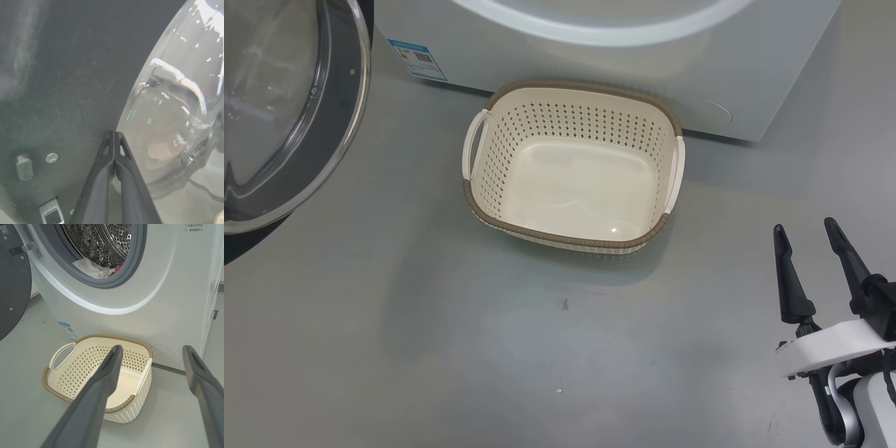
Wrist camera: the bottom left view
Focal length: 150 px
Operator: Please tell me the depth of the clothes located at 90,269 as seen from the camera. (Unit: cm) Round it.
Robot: ~49 centimetres
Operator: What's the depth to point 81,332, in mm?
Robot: ~642 millimetres
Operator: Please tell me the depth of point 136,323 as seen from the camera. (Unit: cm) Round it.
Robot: ~44 centimetres
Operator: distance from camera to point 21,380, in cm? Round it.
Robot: ~67 centimetres
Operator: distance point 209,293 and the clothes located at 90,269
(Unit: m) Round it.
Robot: ~0.35 metres
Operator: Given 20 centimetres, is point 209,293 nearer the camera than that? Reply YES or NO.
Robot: NO
